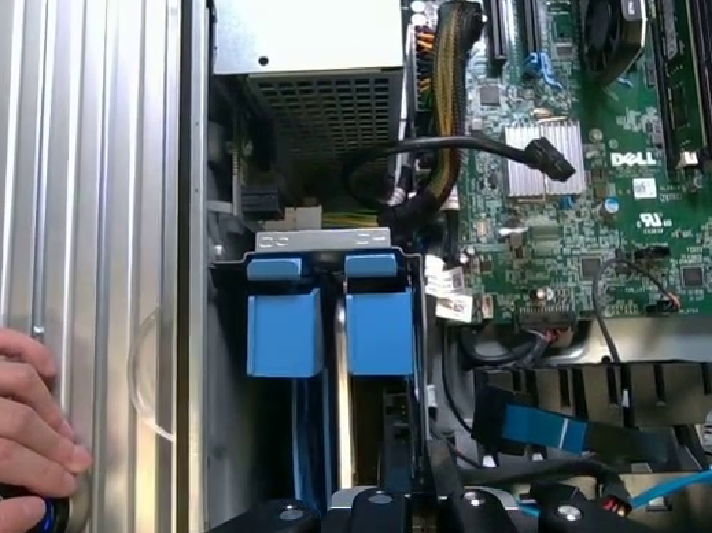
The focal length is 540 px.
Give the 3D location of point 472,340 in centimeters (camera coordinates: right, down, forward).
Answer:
(6.7, 4.2, 30.6)

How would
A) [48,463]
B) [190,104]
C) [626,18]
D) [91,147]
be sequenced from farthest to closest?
1. [91,147]
2. [48,463]
3. [626,18]
4. [190,104]

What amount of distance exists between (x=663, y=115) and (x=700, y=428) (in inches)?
7.27

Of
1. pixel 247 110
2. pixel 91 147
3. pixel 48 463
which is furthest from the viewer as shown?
pixel 91 147

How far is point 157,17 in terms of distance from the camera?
0.365 meters

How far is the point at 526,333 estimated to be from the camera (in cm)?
30.2

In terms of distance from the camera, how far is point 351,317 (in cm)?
17.4

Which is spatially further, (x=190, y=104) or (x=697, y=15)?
(x=697, y=15)

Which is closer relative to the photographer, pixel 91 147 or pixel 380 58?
pixel 380 58

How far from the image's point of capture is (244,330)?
19.9 cm

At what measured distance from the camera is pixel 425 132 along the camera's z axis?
31.8 cm

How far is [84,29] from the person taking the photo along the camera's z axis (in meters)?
0.367

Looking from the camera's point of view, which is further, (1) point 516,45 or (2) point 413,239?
(1) point 516,45

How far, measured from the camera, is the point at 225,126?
186 millimetres

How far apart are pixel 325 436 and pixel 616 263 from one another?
203 mm

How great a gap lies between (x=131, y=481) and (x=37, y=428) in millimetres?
69

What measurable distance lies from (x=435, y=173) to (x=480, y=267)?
87 mm

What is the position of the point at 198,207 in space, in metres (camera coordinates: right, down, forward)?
(-0.048, -0.018, 0.167)

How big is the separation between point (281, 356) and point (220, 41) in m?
0.105

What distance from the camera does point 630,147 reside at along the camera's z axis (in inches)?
12.30

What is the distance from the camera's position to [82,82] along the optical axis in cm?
36.3

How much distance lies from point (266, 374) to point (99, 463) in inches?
8.83

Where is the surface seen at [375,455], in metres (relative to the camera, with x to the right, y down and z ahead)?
(0.006, 0.061, 0.175)
